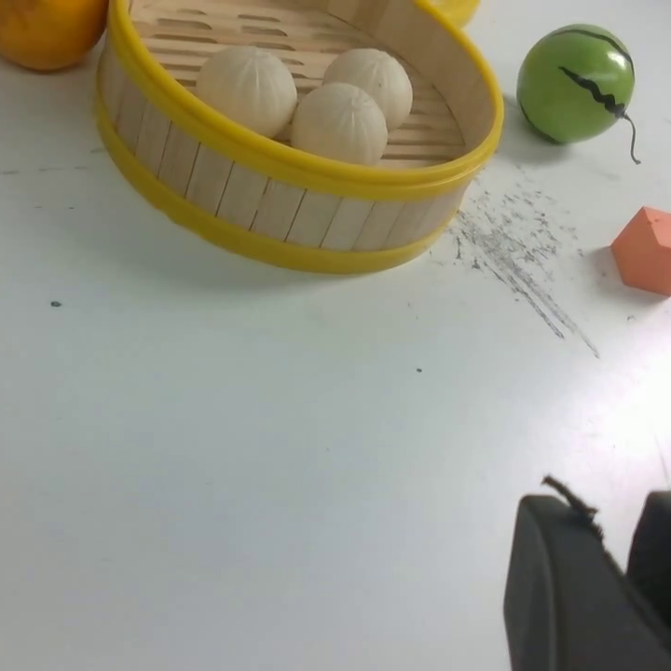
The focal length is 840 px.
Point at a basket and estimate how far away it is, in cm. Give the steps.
Position in the image: (308, 212)
Endpoints: (102, 136), (499, 136)
Size in the image = 499 - 102 = 397 px
Real size ≈ 21.4 cm
Distance = focal length · real size / size in the image = 840 · 21.4 / 397 = 45.3 cm
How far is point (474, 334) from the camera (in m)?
0.454
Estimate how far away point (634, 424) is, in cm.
44.8
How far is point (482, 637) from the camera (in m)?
0.342
